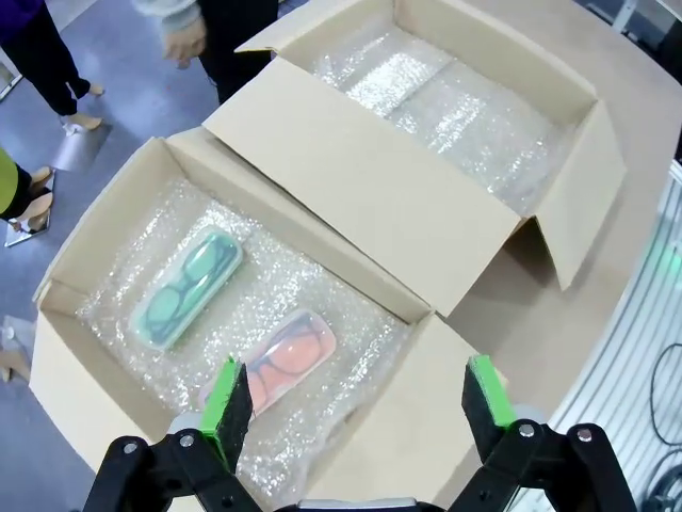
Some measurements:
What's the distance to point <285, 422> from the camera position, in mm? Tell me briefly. Point <285, 422> appears at a camera distance of 401 millimetres.
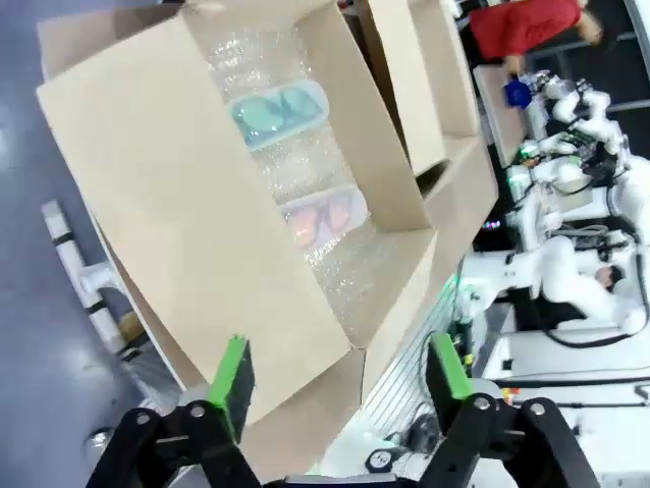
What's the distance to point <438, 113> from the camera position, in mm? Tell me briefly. Point <438, 113> appears at a camera distance of 822 millimetres.
